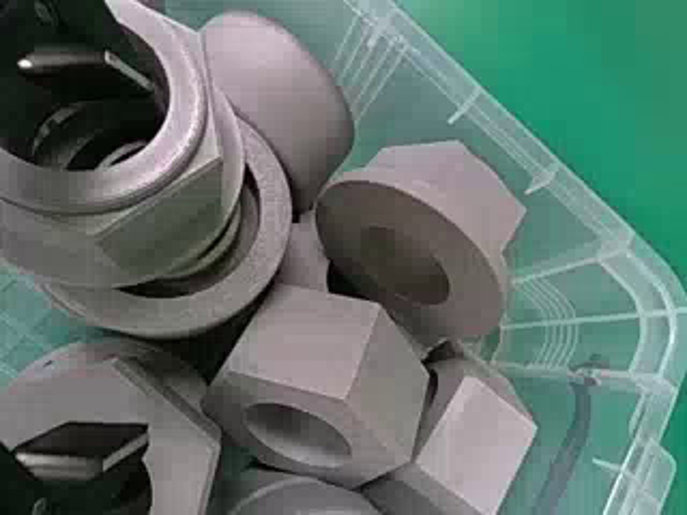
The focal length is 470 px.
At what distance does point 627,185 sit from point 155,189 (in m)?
0.413

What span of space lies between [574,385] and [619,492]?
6.3cm

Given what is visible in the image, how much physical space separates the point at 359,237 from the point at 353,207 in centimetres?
2.0

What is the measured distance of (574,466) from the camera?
0.198 metres

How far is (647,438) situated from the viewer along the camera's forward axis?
0.608 feet

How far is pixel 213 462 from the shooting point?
0.177 m

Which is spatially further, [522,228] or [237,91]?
[522,228]

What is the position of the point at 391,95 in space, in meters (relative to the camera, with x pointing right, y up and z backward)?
(0.023, 0.075, -0.215)

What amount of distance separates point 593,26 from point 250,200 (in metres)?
0.421

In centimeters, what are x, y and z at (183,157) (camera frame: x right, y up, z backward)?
(-4.5, 2.8, -13.4)

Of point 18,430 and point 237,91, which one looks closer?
point 18,430

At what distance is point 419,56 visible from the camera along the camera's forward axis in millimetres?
191

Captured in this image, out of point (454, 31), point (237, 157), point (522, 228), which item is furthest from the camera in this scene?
point (454, 31)

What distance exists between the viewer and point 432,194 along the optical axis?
0.170 m

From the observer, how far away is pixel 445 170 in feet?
0.598

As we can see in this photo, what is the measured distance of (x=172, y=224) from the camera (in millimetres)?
149

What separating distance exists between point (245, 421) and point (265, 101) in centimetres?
14.2

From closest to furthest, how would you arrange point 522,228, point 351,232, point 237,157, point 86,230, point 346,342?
point 86,230 → point 237,157 → point 346,342 → point 351,232 → point 522,228

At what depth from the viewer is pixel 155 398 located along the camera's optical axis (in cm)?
17.5

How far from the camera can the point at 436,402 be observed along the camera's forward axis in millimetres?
227

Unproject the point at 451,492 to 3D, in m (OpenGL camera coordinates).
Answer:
(0.050, -0.108, -0.207)

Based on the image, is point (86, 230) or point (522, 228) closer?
point (86, 230)

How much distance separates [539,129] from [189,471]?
36.7cm
